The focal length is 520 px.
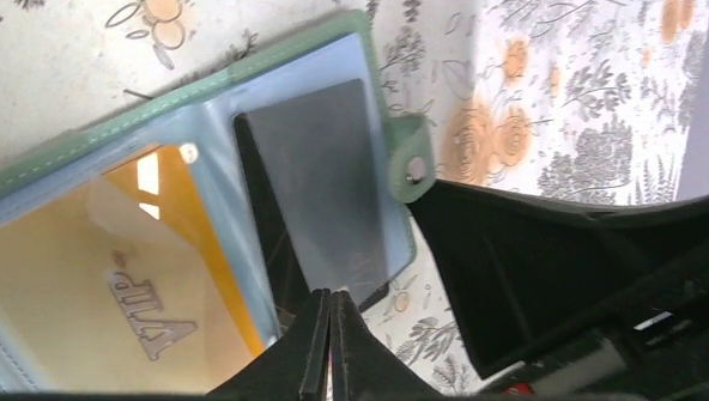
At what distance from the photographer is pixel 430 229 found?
0.201m

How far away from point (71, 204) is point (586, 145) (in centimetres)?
31.1

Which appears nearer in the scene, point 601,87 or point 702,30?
point 601,87

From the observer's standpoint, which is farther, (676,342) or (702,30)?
(702,30)

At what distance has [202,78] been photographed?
14.6cm

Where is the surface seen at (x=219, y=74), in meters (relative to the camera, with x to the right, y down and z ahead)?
(-0.038, -0.036, 0.148)

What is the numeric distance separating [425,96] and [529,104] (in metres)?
0.089

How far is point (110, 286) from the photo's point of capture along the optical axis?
0.127m

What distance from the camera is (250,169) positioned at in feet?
0.500

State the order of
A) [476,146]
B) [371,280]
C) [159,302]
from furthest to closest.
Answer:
[476,146]
[371,280]
[159,302]

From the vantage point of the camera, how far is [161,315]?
0.451 ft

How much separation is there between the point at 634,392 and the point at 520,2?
0.637 ft

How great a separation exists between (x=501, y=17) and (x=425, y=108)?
0.068m

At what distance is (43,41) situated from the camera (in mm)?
118

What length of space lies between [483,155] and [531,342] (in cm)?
11.5

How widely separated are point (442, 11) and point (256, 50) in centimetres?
9.4

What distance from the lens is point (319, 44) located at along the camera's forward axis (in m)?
0.171

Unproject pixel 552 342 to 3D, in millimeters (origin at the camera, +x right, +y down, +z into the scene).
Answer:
(60, 44, 156)

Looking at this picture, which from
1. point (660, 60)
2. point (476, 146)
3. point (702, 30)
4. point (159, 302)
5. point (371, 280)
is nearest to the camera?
point (159, 302)

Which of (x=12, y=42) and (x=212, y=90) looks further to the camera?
(x=212, y=90)

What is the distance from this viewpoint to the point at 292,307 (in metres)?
0.170

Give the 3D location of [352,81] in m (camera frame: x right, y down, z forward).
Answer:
(-0.001, -0.040, 0.179)

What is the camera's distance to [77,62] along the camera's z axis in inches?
4.85
